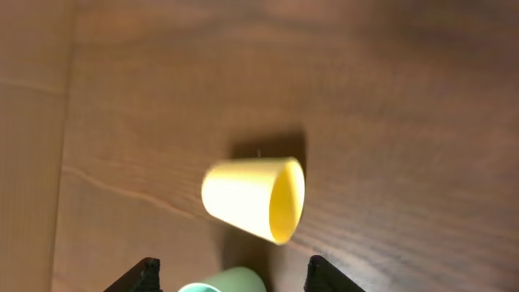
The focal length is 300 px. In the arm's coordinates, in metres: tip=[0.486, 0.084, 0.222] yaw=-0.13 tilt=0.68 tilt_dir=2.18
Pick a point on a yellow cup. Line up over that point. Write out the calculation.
Yellow cup: at (253, 189)
Spot straight below the gripper: (335, 208)
Error right in the image ≈ -0.058 m
Error up in the image ≈ 0.020 m
Image right, in the arm's axes = (cos(yaw), sin(yaw)) = (cos(-0.13), sin(-0.13)) = (0.992, -0.130)
Image up, in the arm's axes = (-sin(yaw), cos(yaw)) = (0.130, 0.992)
Move = error right × image right + error up × image up = -0.058 × (0.992, -0.130) + 0.020 × (0.130, 0.992) = (-0.055, 0.027) m
New position = tip + move = (0.486, 0.084) + (-0.055, 0.027) = (0.431, 0.111) m
Length of the move = √((-0.055)² + 0.027²) = 0.061 m
Lined up before moving (within 0.02 m)? 0.061 ≥ 0.02, so no
